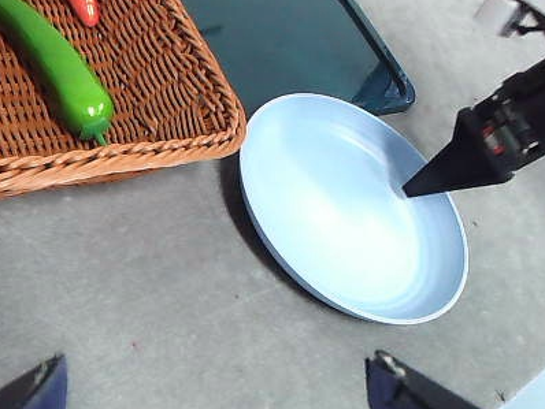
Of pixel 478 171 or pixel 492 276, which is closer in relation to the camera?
pixel 478 171

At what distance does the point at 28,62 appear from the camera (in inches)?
15.35

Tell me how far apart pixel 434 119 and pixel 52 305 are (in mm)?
434

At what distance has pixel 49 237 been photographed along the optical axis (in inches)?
13.57

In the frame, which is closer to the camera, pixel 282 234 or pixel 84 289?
pixel 84 289

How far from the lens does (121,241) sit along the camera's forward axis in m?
0.367

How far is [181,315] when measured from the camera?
36.0 cm

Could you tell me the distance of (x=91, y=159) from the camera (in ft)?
1.004

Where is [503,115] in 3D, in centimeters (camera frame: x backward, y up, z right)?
(-44.7, 6.0, 15.7)

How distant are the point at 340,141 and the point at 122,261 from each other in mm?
233

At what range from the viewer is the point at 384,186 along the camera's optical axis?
20.67 inches

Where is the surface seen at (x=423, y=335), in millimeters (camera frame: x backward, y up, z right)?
(-456, -96, 109)

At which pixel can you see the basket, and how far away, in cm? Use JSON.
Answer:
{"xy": [184, 84], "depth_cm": 40.5}

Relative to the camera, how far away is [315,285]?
0.410 meters

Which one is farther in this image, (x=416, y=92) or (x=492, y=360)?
(x=416, y=92)

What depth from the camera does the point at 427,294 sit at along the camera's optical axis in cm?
46.1

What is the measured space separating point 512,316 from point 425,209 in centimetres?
11.2

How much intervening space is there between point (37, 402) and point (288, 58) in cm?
48.3

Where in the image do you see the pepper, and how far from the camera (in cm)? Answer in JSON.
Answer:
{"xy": [15, 34], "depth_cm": 37.5}
